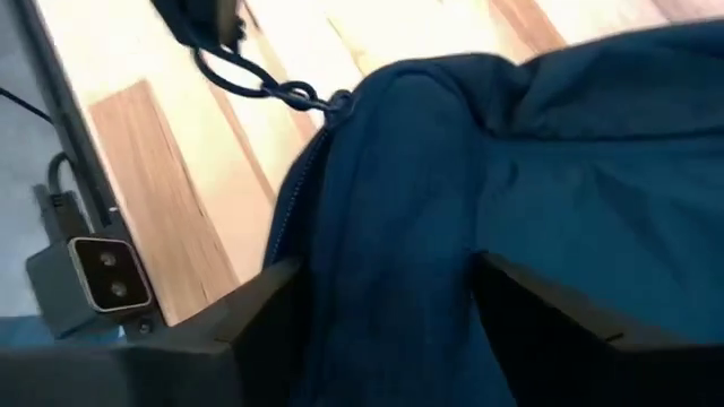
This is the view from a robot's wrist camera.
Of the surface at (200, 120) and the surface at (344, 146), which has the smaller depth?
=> surface at (344, 146)
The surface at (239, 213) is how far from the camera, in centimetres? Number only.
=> 23.7
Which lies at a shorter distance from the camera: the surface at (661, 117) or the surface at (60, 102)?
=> surface at (661, 117)
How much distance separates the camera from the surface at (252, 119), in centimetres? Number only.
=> 24.8
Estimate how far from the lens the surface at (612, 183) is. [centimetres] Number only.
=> 20.1
